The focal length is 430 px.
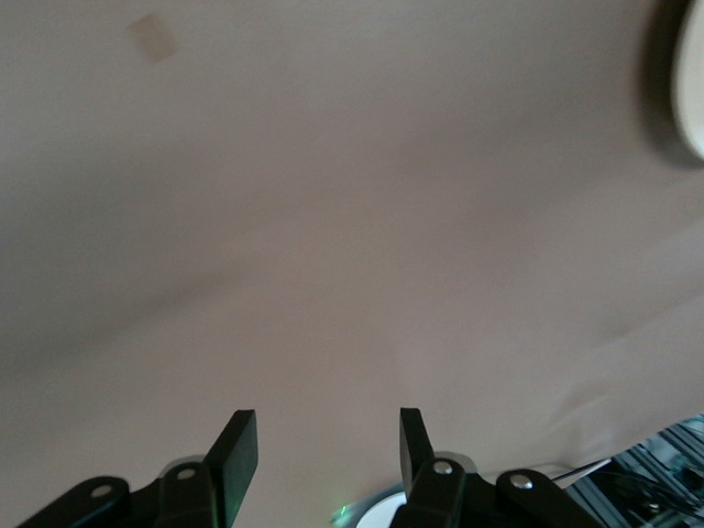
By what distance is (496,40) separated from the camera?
0.406 meters

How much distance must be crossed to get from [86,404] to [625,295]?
2.324 ft

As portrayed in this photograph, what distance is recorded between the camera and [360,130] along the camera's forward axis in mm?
405

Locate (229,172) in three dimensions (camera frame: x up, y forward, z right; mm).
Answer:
(88, 385, -114)

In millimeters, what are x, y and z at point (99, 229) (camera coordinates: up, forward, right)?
(35, 374, -226)

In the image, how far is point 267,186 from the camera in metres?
0.401

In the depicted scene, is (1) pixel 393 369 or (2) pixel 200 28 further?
(1) pixel 393 369

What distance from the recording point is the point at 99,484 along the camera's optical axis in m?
0.106

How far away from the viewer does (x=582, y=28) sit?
0.427 metres

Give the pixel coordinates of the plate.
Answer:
(693, 89)

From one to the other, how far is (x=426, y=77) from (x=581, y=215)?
277 millimetres

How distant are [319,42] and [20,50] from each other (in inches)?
8.74

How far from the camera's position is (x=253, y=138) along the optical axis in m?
0.379

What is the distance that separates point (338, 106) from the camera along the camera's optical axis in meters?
0.389

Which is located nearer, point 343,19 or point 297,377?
point 343,19

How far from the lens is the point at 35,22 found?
11.96 inches

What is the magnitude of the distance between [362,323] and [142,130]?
299mm

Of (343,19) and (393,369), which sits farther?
(393,369)
